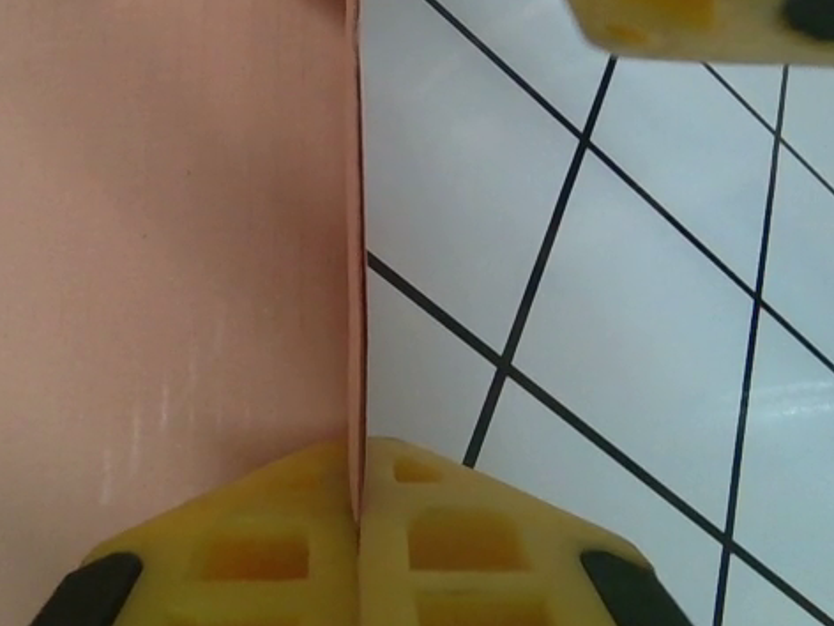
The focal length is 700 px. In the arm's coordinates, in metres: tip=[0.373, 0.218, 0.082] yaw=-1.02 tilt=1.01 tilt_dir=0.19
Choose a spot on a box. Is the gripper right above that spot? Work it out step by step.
Box: pixel (69, 198)
Where the gripper would land: (194, 512)
Offset right in the image ~ -0.039 m
Offset up in the image ~ 0.046 m
Image right, in the arm's axes = (cos(yaw), sin(yaw)) = (cos(-1.02), sin(-1.02)) = (0.523, -0.852)
Image up, in the arm's axes = (-sin(yaw), cos(yaw)) = (0.852, 0.523)
Move = offset right * image right + offset up * image up = -0.039 * (0.523, -0.852) + 0.046 * (0.852, 0.523) = (0.019, 0.057) m
Goal = tip + move = (0.373, 0.218) + (0.019, 0.057) = (0.392, 0.275) m
Length of the move = sqrt(0.019**2 + 0.057**2) = 0.060 m
Lined up (within 0.02 m)? 0.060 >= 0.02, so no
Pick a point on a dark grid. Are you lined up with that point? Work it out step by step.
Dark grid: pixel (502, 358)
Where the gripper would land: (194, 512)
Offset right in the image ~ 0.088 m
Offset up in the image ~ 0.044 m
Image right, in the arm's axes = (cos(yaw), sin(yaw)) = (cos(-1.02), sin(-1.02)) = (0.523, -0.852)
Image up, in the arm's axes = (-sin(yaw), cos(yaw)) = (0.852, 0.523)
Move = offset right * image right + offset up * image up = 0.088 * (0.523, -0.852) + 0.044 * (0.852, 0.523) = (0.084, -0.052) m
Goal = tip + move = (0.373, 0.218) + (0.084, -0.052) = (0.457, 0.166) m
Length of the move = sqrt(0.084**2 + (-0.052)**2) = 0.099 m
Lined up (within 0.02 m)? 0.099 >= 0.02, so no
